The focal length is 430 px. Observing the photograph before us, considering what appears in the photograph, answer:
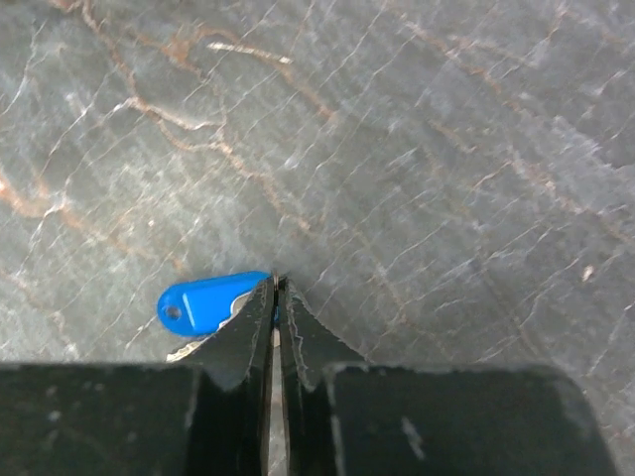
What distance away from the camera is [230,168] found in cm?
16.7

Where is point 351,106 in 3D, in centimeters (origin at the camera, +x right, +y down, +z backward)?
(1.3, -5.1, -17.0)

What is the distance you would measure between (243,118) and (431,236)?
0.283ft

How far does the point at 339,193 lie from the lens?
0.168 metres

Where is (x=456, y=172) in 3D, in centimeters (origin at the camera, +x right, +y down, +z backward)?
(5.3, -2.5, -17.0)

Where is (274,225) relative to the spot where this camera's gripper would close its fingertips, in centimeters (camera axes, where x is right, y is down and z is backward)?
(-0.2, -2.2, -1.8)

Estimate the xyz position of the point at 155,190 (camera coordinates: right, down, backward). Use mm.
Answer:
(-64, -19, -165)

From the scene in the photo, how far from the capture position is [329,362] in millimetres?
78

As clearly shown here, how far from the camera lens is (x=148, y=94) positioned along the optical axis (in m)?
0.167

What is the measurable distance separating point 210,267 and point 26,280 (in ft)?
0.247

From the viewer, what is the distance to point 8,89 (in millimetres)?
165

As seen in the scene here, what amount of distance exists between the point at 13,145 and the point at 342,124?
134 millimetres

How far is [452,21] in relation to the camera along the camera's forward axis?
0.172 m

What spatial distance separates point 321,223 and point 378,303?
38 mm

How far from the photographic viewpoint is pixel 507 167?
17.0cm

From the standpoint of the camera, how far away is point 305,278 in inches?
6.52

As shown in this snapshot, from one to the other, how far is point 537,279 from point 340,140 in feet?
0.299

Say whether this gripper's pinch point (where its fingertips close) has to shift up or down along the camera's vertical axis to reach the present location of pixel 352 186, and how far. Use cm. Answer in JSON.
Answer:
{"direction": "up", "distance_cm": 3.7}

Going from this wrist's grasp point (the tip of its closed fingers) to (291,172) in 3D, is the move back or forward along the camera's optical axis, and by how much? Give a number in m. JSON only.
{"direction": "forward", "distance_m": 0.019}

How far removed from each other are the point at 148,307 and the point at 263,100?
0.093 meters

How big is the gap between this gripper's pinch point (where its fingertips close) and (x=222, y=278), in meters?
0.024

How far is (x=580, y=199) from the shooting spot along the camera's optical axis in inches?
6.72
